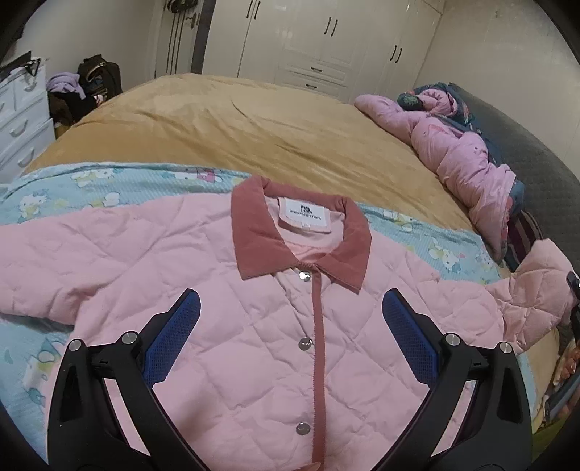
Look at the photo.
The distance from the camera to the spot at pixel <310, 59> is 181.7 cm.
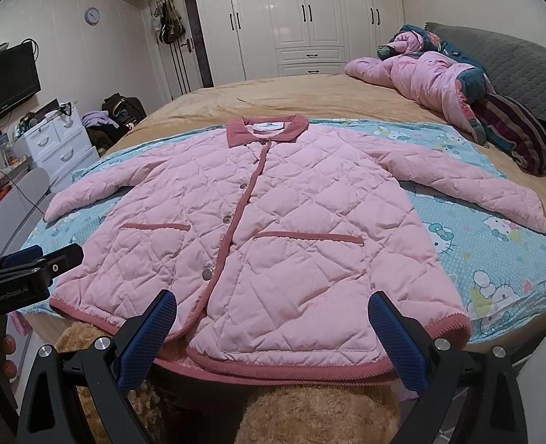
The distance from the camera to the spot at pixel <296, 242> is 29.5 cm.
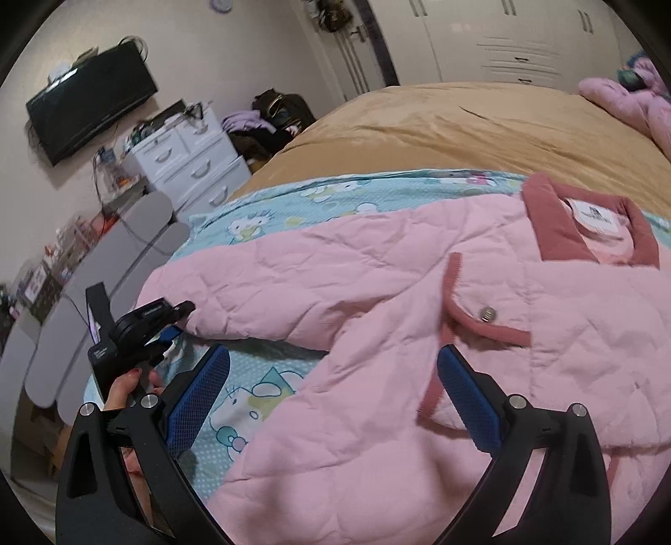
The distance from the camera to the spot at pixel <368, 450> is 15.0 cm.
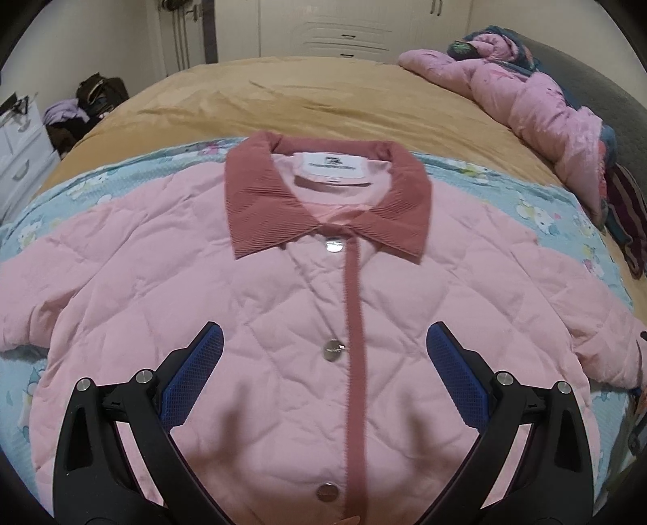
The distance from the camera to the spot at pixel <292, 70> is 76.7 cm.
